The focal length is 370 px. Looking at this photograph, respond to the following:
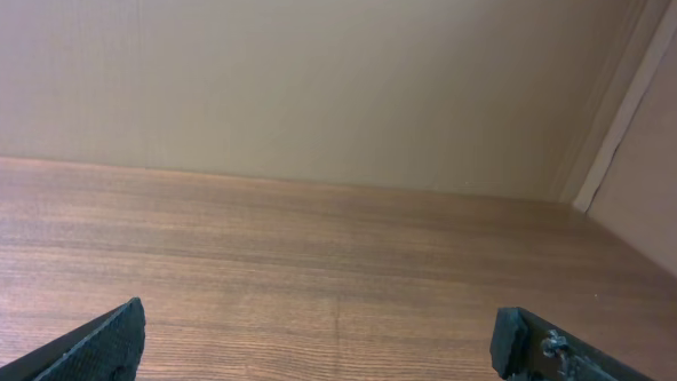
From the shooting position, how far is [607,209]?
2.145 ft

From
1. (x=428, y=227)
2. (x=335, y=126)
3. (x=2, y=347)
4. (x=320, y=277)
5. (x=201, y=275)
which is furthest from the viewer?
(x=335, y=126)

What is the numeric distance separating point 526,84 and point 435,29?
0.184m

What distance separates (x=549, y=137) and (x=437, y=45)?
0.881ft

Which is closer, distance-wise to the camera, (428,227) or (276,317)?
(276,317)

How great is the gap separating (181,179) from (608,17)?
71.3 cm

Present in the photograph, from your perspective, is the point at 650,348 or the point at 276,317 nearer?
the point at 276,317

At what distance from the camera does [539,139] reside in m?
0.657

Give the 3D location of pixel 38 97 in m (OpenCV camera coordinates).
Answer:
(-0.455, -0.140, 0.538)

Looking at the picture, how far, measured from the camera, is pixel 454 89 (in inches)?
23.78

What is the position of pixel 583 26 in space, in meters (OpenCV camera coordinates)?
(0.382, -0.255, 0.586)

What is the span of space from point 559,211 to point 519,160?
11.5 centimetres

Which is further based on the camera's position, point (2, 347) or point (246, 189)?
point (246, 189)

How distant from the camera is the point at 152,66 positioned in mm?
539

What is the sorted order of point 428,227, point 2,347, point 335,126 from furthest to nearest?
point 335,126 → point 428,227 → point 2,347

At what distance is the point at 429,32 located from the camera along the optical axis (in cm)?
56.3

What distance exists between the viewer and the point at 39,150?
57.0cm

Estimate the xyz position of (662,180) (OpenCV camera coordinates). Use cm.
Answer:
(48.5, -1.5, 56.9)

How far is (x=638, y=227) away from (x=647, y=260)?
6.4 cm

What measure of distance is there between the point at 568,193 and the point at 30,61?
92.5cm

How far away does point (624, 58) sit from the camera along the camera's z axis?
615 millimetres

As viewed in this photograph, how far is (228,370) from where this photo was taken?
0.289 metres

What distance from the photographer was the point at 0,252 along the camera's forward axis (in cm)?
36.7
